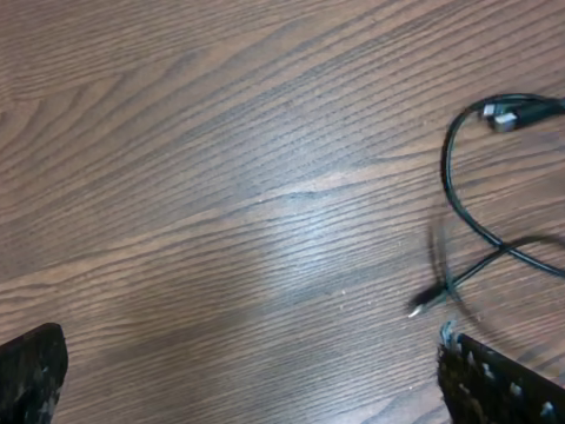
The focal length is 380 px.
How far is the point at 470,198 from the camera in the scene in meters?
0.287

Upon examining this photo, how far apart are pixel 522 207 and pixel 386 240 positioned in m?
0.103

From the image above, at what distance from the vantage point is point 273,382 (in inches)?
10.38

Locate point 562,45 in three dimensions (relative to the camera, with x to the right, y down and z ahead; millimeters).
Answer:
(214, -128, 304)

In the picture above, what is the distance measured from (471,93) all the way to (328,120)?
0.362 ft

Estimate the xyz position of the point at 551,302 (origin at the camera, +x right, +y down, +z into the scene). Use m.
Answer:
(0.192, 0.064, 0.283)

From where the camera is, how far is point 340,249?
0.276m

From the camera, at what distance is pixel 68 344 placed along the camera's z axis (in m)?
0.256

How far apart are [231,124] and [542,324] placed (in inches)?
10.42

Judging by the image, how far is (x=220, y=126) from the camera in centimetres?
28.0

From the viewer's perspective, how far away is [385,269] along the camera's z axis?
0.277m

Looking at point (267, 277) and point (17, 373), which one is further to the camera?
point (267, 277)

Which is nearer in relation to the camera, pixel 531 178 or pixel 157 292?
pixel 157 292

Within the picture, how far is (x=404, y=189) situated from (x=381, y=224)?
3.1 cm

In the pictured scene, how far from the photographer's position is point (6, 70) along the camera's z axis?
0.274m

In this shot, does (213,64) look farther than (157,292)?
Yes

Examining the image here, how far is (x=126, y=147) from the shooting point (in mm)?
274

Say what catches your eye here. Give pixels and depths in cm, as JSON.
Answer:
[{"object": "metal-tipped plug", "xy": [419, 309], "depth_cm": 27.6}]
